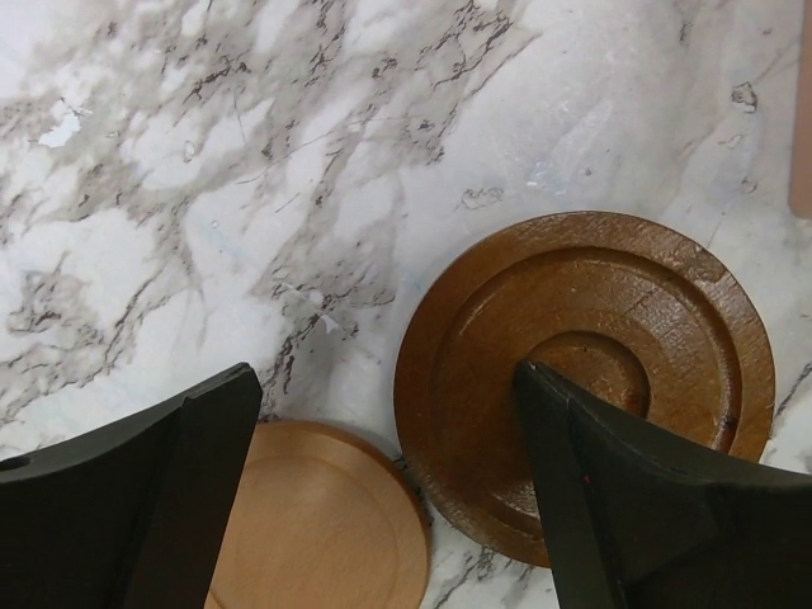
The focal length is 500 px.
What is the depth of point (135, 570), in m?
0.082
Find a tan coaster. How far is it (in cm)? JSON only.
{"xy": [331, 508], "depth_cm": 16.4}
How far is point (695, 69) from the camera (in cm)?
14.1
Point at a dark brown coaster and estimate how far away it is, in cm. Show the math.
Position in the image: (633, 291)
Edges: (406, 458), (741, 289)
Apparent span = √((741 − 406)² + (458 − 289)²) = 375 px
Actual span ≈ 10.9 cm
Depth = focal length × actual span / apparent span = 500 × 10.9 / 375 = 14.5 cm
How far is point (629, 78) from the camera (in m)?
0.143
